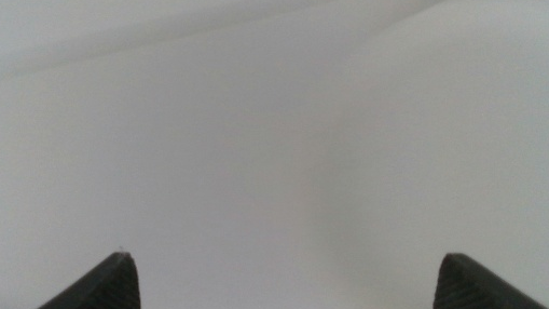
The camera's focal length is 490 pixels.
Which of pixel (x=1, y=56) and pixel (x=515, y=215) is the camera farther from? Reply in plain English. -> The farther one is pixel (x=1, y=56).
